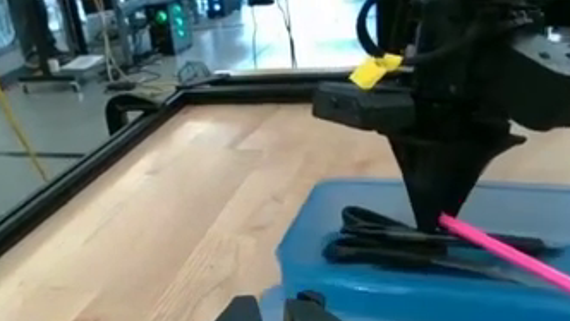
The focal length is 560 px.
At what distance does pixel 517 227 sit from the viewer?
40.0cm

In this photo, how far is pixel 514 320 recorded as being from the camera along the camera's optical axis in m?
0.29

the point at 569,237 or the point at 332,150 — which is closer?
the point at 569,237

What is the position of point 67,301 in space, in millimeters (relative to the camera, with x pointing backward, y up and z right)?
(-367, -98, -152)

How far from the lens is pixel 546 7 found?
3.019 feet

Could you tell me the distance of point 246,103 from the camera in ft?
2.49

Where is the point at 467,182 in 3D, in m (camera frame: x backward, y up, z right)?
(-0.367, -0.015, 0.113)

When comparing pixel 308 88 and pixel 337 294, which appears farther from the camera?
pixel 308 88

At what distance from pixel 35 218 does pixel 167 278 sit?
0.563 ft

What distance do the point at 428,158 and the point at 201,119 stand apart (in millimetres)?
419

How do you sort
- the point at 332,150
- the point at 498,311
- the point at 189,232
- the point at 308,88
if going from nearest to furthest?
the point at 498,311, the point at 189,232, the point at 332,150, the point at 308,88

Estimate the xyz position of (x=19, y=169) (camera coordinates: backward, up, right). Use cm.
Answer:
(-290.0, -4.1, -145.2)

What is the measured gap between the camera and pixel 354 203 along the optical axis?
41.8cm

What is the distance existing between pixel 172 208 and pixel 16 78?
466.3cm

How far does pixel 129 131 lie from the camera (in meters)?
0.65

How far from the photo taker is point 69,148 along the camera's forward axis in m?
3.11

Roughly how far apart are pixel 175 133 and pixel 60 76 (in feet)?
13.16

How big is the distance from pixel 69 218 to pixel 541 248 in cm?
37.6

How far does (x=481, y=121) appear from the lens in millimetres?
343

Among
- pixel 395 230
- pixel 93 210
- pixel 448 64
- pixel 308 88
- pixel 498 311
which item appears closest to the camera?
pixel 498 311

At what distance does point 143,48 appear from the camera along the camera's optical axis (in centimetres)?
477.7

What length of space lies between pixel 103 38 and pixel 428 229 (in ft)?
14.72

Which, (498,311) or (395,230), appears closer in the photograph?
(498,311)
